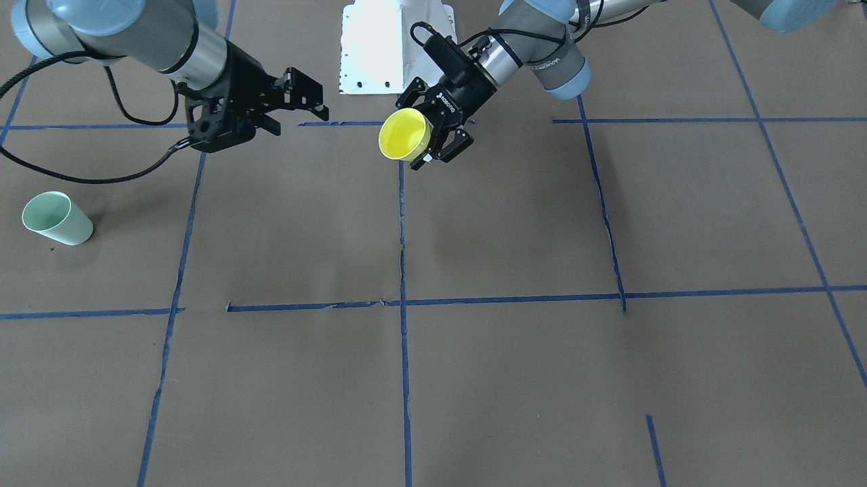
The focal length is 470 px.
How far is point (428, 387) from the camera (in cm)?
77.7
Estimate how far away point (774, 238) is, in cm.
91.9
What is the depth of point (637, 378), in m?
0.795
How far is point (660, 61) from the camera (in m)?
1.107
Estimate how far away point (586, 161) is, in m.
0.974
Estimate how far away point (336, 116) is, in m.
1.001
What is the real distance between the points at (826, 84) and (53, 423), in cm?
170.2
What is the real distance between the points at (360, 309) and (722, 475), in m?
0.644
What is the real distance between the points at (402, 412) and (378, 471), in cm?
9.3
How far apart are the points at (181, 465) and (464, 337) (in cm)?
48.6
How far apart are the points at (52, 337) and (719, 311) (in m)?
1.160
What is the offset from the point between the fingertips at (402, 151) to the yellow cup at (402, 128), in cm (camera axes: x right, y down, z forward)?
-0.1, -3.9, 0.9
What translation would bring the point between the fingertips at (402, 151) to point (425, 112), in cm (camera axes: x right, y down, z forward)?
3.8, -5.6, -2.3
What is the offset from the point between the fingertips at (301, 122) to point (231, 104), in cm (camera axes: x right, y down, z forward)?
-5.1, 1.2, -12.9
